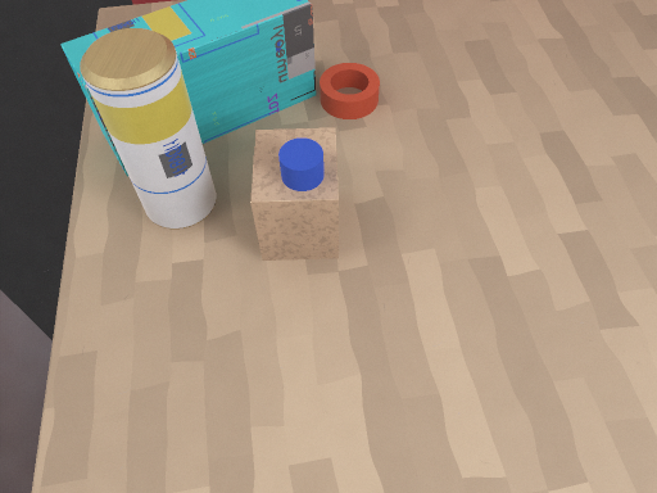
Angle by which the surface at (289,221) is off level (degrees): 90
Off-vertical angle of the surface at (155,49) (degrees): 90
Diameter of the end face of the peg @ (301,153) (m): 0.027
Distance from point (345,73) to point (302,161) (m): 0.183
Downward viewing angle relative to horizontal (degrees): 56
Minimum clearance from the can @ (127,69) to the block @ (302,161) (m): 0.036
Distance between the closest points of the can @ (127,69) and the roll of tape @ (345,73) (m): 0.120
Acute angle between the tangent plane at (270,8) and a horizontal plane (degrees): 0
